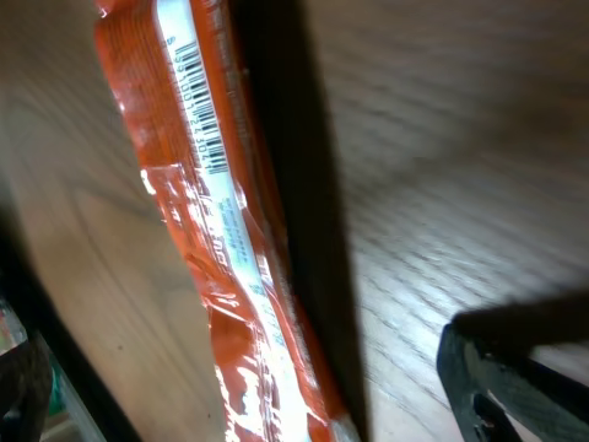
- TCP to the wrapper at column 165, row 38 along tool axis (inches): 1.5
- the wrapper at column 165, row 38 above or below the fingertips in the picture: above
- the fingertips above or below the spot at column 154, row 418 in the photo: above
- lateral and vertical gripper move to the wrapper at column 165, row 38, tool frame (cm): left by 1.9 / up by 7.1
